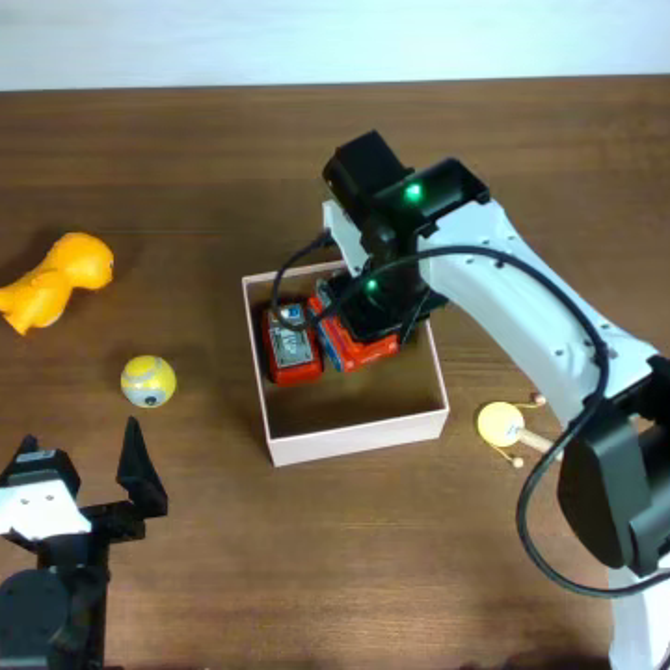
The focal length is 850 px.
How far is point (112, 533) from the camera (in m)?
0.724
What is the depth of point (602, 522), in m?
0.515
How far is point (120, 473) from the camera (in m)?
0.705
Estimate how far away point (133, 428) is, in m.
0.753
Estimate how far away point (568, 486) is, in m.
0.535
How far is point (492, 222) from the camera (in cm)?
58.8
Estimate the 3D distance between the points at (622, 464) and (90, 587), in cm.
42.7
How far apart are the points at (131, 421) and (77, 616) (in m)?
0.191
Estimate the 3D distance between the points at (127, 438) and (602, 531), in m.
0.409
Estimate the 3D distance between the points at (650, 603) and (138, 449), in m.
0.438
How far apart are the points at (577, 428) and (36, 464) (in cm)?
50.9
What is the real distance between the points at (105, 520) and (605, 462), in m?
0.413
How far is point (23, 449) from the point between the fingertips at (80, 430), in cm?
5.1
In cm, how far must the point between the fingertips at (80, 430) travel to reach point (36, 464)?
5.2
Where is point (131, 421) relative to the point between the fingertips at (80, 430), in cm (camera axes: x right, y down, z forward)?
4.9, -1.0, -1.5
